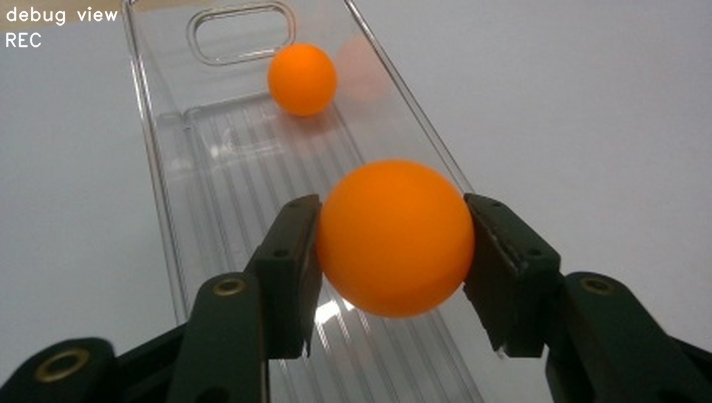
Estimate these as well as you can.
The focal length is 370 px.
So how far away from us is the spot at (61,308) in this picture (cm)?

16.7 cm

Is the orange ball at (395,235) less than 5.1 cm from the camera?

no

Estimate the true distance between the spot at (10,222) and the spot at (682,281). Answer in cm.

35.8 cm

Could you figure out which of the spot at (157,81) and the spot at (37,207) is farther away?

the spot at (157,81)

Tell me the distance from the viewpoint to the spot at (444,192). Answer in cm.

7.7 cm

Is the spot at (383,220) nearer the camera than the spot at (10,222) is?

yes

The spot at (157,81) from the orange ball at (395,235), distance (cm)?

22.3 cm

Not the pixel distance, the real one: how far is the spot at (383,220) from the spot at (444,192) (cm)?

1.6 cm

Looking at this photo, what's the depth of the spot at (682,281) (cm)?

20.1 cm

